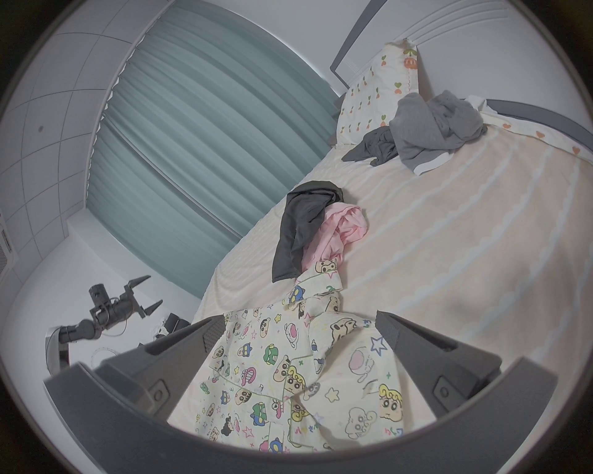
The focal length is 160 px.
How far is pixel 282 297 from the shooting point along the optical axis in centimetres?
41.7

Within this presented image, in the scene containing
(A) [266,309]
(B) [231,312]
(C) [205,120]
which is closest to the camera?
(A) [266,309]

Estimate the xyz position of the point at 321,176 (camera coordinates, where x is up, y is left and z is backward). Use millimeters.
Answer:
(318, -137, -804)

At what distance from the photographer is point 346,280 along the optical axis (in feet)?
0.970

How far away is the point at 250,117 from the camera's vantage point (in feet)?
3.746

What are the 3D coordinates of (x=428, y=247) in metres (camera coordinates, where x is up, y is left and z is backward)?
(-0.016, -0.209, -0.206)

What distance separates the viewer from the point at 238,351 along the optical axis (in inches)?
15.07

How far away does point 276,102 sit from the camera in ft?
3.660

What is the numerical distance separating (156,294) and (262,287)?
2.561m

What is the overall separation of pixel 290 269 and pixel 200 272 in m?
2.220

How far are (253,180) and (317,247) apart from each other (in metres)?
1.322

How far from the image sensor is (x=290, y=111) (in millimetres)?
1170

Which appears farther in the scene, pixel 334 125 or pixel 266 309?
pixel 334 125

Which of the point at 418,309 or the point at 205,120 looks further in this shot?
the point at 205,120

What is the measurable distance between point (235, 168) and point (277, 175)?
411mm

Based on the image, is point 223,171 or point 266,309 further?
point 223,171

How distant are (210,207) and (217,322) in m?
1.756

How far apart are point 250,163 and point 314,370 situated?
60.11 inches

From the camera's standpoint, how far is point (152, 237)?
1.732m

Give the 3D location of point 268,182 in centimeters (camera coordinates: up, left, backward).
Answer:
(52.2, 26.1, -146.0)

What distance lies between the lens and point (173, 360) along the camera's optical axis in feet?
0.142

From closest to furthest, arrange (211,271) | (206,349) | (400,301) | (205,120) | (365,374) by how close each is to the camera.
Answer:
(206,349) < (365,374) < (400,301) < (205,120) < (211,271)

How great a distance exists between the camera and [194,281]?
2.163 meters
